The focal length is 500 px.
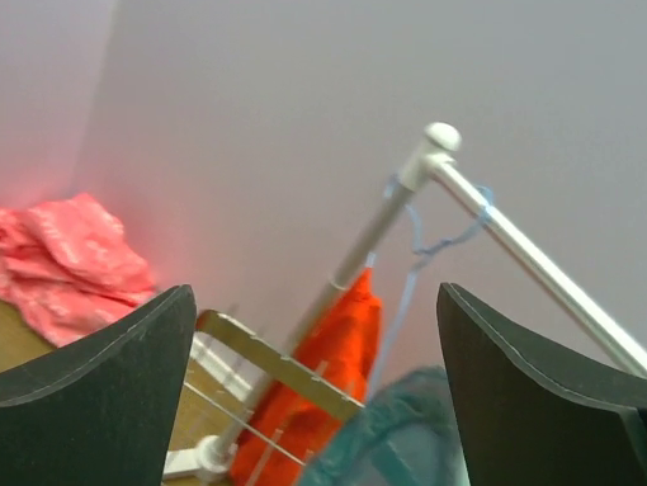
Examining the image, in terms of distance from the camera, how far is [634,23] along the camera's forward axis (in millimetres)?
483

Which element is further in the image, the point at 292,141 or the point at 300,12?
the point at 292,141

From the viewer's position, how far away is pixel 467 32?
21.86 inches

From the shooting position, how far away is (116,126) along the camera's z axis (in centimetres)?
83.7

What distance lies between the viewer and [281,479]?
51.6 cm

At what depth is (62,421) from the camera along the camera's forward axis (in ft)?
0.260

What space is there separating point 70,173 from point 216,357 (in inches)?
16.79

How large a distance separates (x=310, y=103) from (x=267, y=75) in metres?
0.076

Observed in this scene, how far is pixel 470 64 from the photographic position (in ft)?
1.852

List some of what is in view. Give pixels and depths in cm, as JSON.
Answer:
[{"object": "orange cloth", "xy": [345, 339], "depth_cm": 53.9}, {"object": "teal plate", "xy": [393, 462], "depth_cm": 33.3}]

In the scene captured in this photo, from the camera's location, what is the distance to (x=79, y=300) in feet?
2.475

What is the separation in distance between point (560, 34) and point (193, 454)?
27.36 inches

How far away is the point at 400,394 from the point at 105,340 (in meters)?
0.282

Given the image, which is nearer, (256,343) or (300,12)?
(256,343)

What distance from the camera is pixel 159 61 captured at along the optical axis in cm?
75.9

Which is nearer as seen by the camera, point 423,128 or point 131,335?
point 131,335

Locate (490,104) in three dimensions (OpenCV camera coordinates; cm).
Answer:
(19.3, -16.0, 56.8)

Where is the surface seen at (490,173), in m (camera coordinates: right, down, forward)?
(0.200, -0.084, 0.590)
